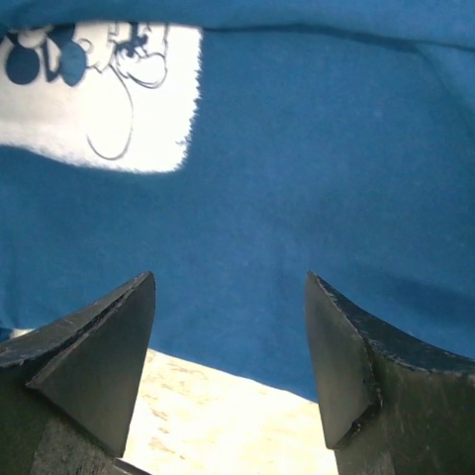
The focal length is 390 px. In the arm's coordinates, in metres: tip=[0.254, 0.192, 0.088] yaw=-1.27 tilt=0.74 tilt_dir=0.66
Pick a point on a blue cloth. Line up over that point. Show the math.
Blue cloth: pixel (368, 148)
Going straight down, the gripper lands at: (274, 244)
Gap right in the picture: about 0.048 m
Gap up in the picture: about 0.052 m
Picture right, in the arm's axes = (cos(yaw), sin(yaw)) = (cos(-1.27), sin(-1.27)) = (0.296, -0.955)
Picture up, in the arm's axes = (-sin(yaw), cos(yaw)) = (0.955, 0.296)
Move = gap right * picture right + gap up * picture up = 0.048 * (0.296, -0.955) + 0.052 * (0.955, 0.296) = (0.064, -0.030) m
Target = tip + move = (0.254, 0.192) + (0.064, -0.030) = (0.318, 0.162) m
Distance to move = sqrt(0.064^2 + (-0.030)^2) = 0.071 m
Already lined up (within 0.02 m)? 0.071 >= 0.02, so no
